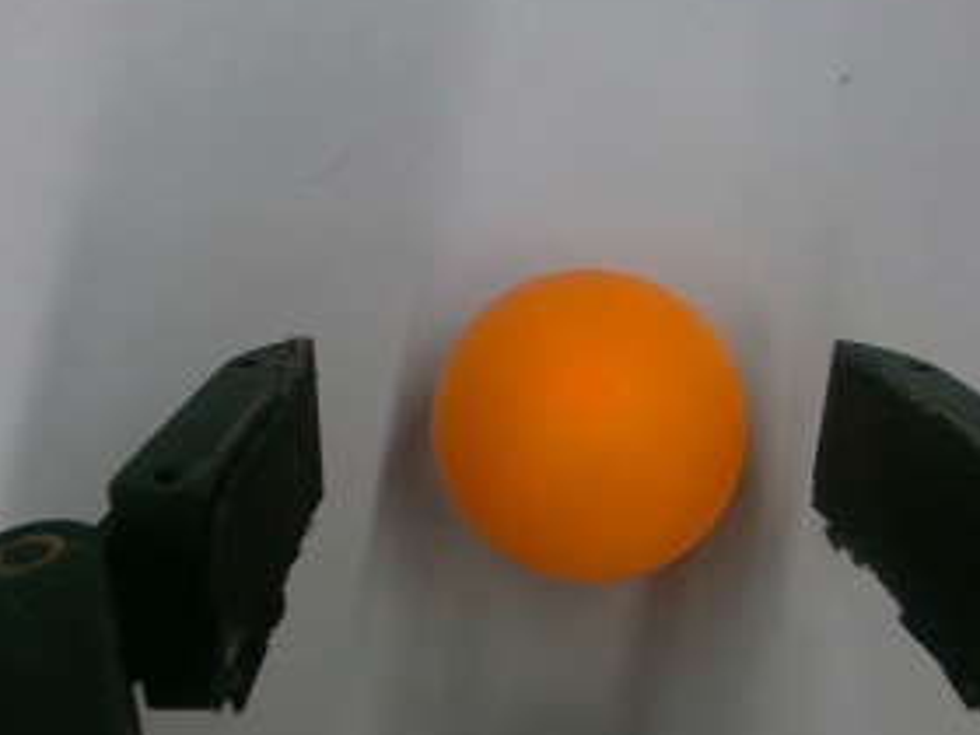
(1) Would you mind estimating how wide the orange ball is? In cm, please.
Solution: 3.9
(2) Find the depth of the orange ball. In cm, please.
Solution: 8.7
